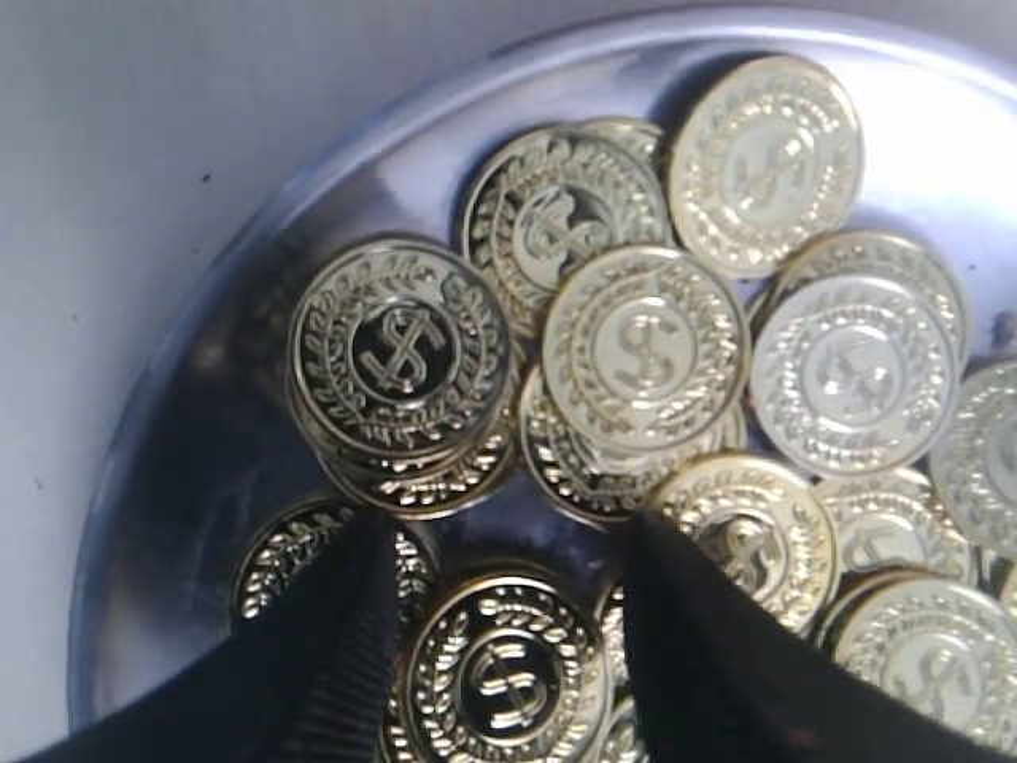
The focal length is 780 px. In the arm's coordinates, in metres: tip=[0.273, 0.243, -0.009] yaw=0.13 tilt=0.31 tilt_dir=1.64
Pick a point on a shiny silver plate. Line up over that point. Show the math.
Shiny silver plate: pixel (210, 460)
Spot straight below the gripper: (514, 560)
Offset right in the picture ≈ -0.046 m
Offset up in the picture ≈ 0.016 m
Picture right, in the arm's axes = (cos(yaw), sin(yaw)) = (cos(0.13), sin(0.13)) = (0.992, 0.130)
Picture up, in the arm's axes = (-sin(yaw), cos(yaw)) = (-0.130, 0.992)
Move = offset right · picture right + offset up · picture up = -0.046 · (0.992, 0.130) + 0.016 · (-0.130, 0.992) = (-0.048, 0.010) m
New position = tip + move = (0.273, 0.243) + (-0.048, 0.010) = (0.225, 0.253) m
Distance to move = √((-0.048)² + 0.010²) = 0.049 m
Lined up to begin with (within 0.02 m)? 0.049 ≥ 0.02, so no
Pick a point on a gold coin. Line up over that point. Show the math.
Gold coin: pixel (757, 517)
Spot straight below the gripper: (514, 560)
Offset right in the picture ≈ 0.039 m
Offset up in the picture ≈ 0.007 m
Picture right, in the arm's axes = (cos(yaw), sin(yaw)) = (cos(0.13), sin(0.13)) = (0.992, 0.130)
Picture up, in the arm's axes = (-sin(yaw), cos(yaw)) = (-0.130, 0.992)
Move = offset right · picture right + offset up · picture up = 0.039 · (0.992, 0.130) + 0.007 · (-0.130, 0.992) = (0.038, 0.012) m
New position = tip + move = (0.273, 0.243) + (0.038, 0.012) = (0.311, 0.255) m
Distance to move = √(0.038² + 0.012²) = 0.040 m
Lined up to begin with (within 0.02 m)? 0.040 ≥ 0.02, so no
